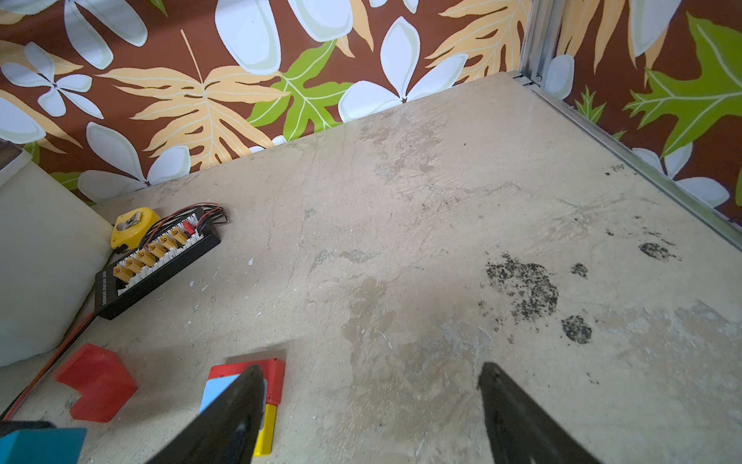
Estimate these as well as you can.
fingers to the red arch block at (94, 371) forward along the tool axis = 10.1cm
the red arch block at (94, 371) left-right relation to gripper = left
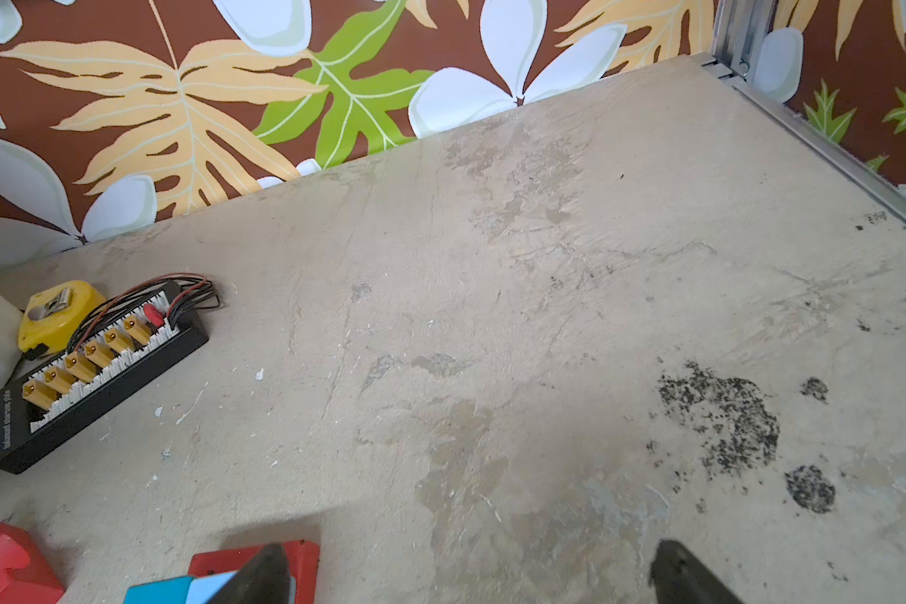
fingers to the black connector board at (24, 442) forward along the tool axis = 15.8cm
the black connector board at (24, 442) left-right relation to gripper = left
